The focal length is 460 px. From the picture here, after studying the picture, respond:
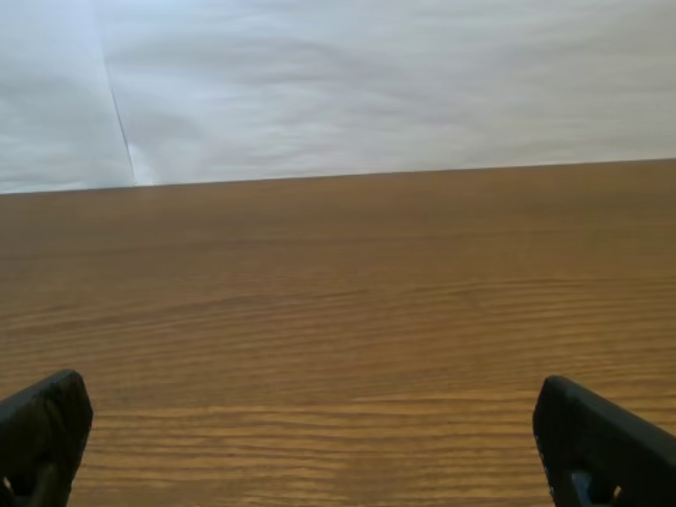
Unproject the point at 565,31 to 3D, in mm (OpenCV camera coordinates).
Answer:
(272, -266, 569)

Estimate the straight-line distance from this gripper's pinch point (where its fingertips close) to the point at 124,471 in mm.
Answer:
229

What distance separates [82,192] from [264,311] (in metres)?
0.38

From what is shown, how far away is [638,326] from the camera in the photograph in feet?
1.23

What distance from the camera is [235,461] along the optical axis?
0.894 feet

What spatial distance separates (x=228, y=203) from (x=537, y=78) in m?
0.42

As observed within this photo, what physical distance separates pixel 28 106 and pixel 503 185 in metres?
0.61

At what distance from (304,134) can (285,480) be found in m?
0.45

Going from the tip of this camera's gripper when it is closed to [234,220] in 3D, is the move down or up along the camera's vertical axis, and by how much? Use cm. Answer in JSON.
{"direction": "up", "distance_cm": 7.0}

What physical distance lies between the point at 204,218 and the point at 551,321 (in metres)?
0.38

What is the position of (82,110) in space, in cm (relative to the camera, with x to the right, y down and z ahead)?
(-32.5, -18.2, 56.7)

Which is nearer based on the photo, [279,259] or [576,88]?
[279,259]

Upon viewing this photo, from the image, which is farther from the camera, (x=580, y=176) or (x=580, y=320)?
(x=580, y=176)

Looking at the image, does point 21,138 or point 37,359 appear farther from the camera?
point 21,138

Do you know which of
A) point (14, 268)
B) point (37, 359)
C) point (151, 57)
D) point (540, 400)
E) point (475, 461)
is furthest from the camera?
point (151, 57)

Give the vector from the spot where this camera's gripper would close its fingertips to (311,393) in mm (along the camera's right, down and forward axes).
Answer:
(-13, 65, 218)

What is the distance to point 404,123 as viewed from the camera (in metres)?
0.61

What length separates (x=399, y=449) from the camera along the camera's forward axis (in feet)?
0.92

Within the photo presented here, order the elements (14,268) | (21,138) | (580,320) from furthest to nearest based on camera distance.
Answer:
(21,138) → (14,268) → (580,320)

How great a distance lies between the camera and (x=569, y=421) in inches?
3.46

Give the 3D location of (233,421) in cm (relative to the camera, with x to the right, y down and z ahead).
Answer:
(-6.9, 11.0, 29.7)

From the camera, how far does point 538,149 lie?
0.65 m

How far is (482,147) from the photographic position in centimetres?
63.9

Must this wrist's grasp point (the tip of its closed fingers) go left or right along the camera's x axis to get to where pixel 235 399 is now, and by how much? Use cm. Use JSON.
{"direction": "left", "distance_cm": 6.5}

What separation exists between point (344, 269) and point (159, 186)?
32.5 centimetres

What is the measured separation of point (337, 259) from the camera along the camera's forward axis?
463 millimetres

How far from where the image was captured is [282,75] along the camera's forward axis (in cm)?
56.7
